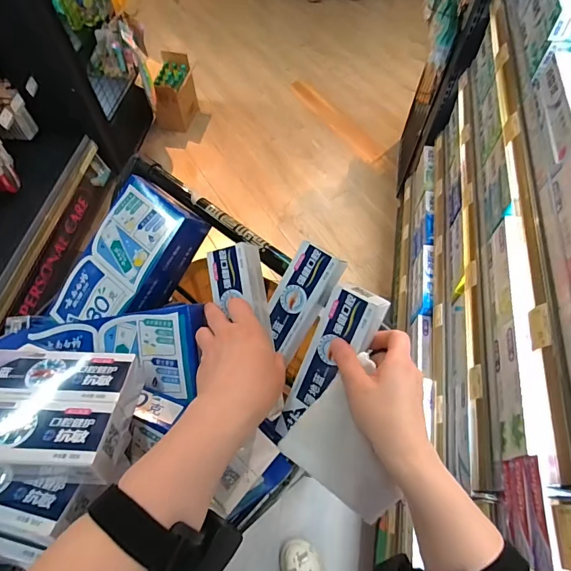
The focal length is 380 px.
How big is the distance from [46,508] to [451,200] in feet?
4.136

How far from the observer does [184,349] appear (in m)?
0.399

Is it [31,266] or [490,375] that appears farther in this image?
[31,266]

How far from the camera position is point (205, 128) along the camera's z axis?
241.4 centimetres

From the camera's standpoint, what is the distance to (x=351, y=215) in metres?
1.983

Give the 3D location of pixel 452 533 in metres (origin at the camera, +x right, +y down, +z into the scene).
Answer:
(0.124, 0.185, 0.286)

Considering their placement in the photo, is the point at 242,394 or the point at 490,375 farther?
the point at 490,375

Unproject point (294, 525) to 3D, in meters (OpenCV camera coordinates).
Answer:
(0.031, 0.815, 1.303)

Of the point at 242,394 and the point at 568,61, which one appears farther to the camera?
the point at 568,61

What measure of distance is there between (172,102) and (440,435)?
7.301 ft

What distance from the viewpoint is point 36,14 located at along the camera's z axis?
1.515 m

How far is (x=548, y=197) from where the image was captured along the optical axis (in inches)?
24.84

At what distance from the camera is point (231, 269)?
1.399 feet

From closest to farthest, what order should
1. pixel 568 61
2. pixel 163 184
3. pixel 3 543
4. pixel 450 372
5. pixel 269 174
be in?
pixel 3 543, pixel 163 184, pixel 568 61, pixel 450 372, pixel 269 174

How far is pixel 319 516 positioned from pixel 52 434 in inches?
50.11

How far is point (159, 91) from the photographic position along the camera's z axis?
2.223 metres

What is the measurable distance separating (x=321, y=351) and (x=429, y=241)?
1018 mm

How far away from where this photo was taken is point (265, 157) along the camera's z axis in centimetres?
228.1

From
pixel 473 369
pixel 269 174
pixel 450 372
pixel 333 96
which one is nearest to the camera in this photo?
pixel 473 369

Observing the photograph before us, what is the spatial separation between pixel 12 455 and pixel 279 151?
7.325ft

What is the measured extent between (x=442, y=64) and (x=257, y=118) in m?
1.380

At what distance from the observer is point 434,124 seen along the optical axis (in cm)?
148.5

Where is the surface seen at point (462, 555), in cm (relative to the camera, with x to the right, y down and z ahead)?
(12.9, 19.7, 28.0)
